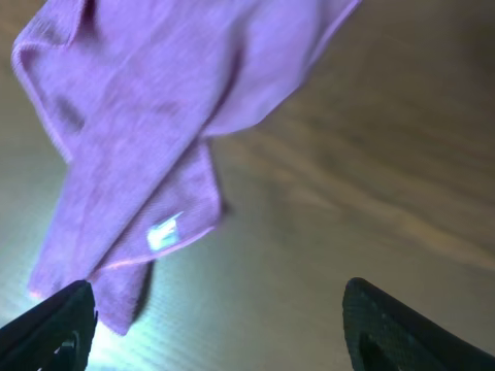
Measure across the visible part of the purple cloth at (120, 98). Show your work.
True size ≈ 17.0 cm
Edge pixels: (20, 34), (208, 154)
Size in the image = sqrt((208 - 20)^2 + (154 - 34)^2) = 223 px
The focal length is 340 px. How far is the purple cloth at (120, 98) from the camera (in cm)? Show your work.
Distance = focal length * true size / size in the image = 340 * 17.0 / 223 = 25.9 cm
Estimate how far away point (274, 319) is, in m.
0.249
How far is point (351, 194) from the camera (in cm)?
23.8
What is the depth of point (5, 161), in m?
0.267
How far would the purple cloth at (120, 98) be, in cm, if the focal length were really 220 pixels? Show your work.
Distance = focal length * true size / size in the image = 220 * 17.0 / 223 = 16.8 cm
